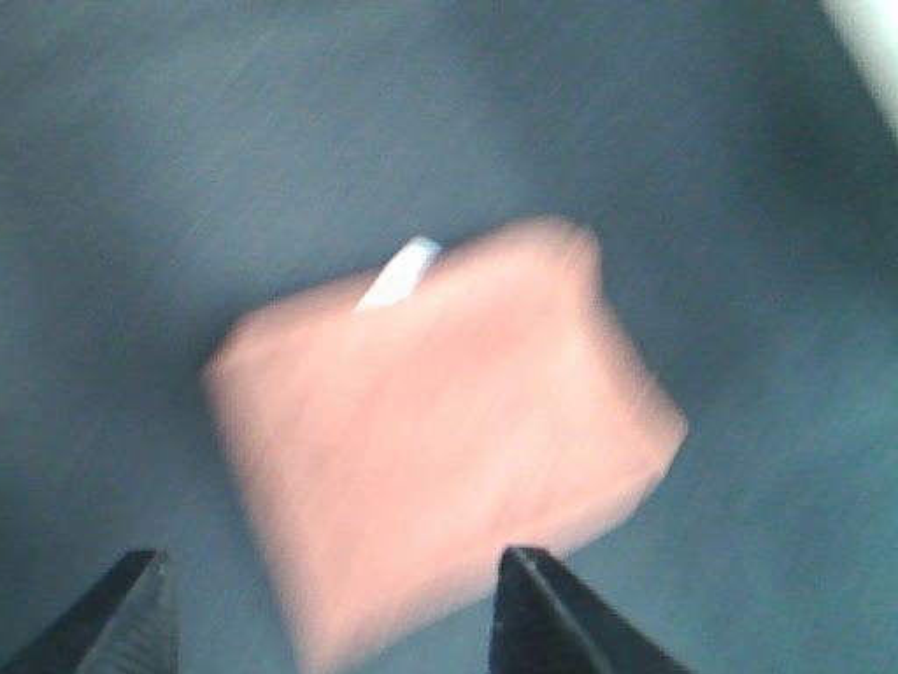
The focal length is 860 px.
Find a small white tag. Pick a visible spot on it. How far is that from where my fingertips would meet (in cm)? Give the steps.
Where the fingertips would meet: pixel (333, 610), depth ~ 12.1 cm
Small white tag: pixel (404, 271), depth ~ 38.7 cm
Ahead = object depth - fingertip depth = 38.7 - 12.1 = 26.6 cm
Right of the fingertips ~ 3.2 cm
Down from the fingertips ~ -8.2 cm
Total distance = sqrt(ahead**2 + right**2 + down**2) = sqrt(26.6**2 + 3.2**2 + (-8.2)**2) = 28.0 cm
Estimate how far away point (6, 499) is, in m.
0.33
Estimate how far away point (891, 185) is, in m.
0.48
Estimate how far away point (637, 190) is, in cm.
42.8
